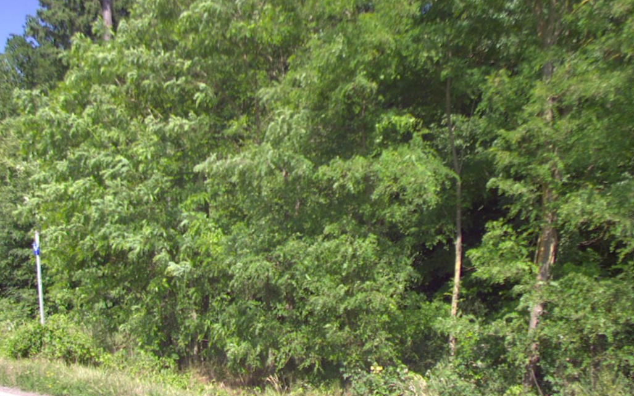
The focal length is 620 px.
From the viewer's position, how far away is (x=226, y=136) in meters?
11.3

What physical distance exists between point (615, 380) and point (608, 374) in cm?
48

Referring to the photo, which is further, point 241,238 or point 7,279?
point 7,279

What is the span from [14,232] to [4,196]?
2.63m

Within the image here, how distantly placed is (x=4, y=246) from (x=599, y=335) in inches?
905

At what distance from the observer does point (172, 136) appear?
1096 cm

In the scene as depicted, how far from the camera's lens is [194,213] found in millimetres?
11004

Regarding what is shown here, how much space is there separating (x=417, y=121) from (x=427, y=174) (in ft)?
3.61

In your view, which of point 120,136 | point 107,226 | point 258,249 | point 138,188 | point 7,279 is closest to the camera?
point 258,249

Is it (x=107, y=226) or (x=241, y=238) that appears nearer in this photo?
(x=107, y=226)

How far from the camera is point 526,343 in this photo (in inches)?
360

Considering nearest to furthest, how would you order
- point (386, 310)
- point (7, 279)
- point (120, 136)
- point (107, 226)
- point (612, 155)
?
1. point (612, 155)
2. point (386, 310)
3. point (107, 226)
4. point (120, 136)
5. point (7, 279)

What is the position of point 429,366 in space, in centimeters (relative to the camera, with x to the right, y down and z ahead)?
(213, 313, 1192)

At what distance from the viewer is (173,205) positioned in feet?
37.3

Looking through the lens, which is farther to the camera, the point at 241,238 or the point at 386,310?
the point at 241,238

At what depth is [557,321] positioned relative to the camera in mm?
8581

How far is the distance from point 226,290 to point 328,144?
9.76 ft

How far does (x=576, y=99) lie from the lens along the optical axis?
28.9 feet

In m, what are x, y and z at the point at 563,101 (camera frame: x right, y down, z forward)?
(2.96, -1.11, 8.16)

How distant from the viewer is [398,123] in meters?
9.24

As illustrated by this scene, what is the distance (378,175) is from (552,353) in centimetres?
328

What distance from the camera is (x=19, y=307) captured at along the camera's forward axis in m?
22.9

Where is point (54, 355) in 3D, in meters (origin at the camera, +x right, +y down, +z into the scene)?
(-4.37, 2.54, 9.62)
